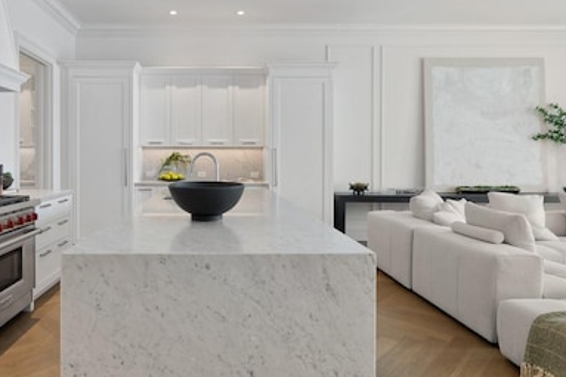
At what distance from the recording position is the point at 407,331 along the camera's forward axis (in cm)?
341

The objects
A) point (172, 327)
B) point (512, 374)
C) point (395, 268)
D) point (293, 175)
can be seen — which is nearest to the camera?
point (172, 327)

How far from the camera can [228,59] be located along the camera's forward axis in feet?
19.5

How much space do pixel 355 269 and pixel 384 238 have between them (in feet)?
11.8

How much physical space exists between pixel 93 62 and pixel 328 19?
302cm

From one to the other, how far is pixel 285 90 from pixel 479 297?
10.7 ft

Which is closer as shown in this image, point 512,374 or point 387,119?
point 512,374

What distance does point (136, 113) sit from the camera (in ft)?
17.8

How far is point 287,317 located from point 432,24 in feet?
19.3

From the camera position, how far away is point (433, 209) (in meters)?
4.51

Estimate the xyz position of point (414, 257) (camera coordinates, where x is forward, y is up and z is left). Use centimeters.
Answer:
(423, -59, -112)

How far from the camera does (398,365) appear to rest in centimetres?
287

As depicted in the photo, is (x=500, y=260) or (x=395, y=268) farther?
(x=395, y=268)

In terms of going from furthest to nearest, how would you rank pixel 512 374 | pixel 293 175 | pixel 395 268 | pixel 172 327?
pixel 293 175
pixel 395 268
pixel 512 374
pixel 172 327

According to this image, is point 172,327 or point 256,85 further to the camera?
point 256,85

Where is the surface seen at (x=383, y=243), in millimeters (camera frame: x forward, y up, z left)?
(4854, -541, -984)

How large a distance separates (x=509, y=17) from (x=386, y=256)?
356 cm

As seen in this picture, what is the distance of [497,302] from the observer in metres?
3.16

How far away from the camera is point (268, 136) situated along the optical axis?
221 inches

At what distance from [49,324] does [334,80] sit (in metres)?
4.50

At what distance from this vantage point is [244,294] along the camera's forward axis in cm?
128

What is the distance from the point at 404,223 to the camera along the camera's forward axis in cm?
447

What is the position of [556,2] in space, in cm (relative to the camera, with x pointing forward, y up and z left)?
(548, 210, -301)
